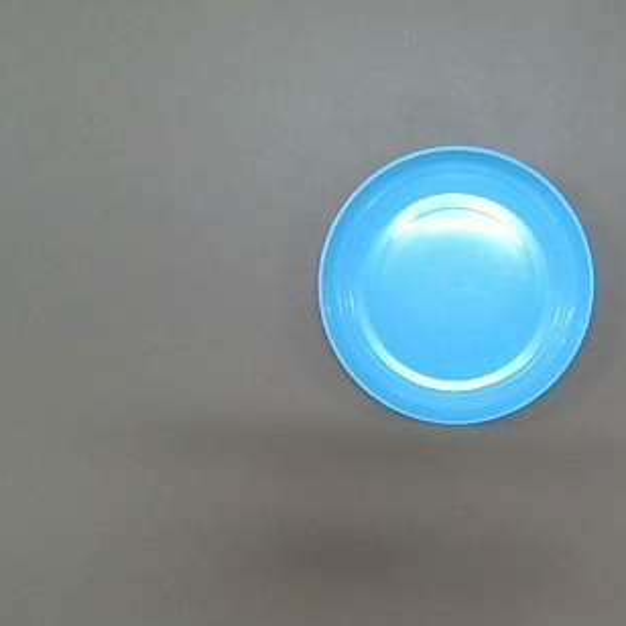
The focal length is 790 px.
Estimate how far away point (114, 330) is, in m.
0.592
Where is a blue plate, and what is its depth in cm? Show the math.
Location: (456, 273)
Opposite edges: (456, 147), (456, 423)
Apparent span = 423 - 147 = 276 px
Real span ≈ 19.7 cm
Distance from the camera = focal length × real span / apparent span = 790 × 19.7 / 276 = 56.4 cm
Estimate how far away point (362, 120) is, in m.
0.563
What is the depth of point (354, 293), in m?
0.577
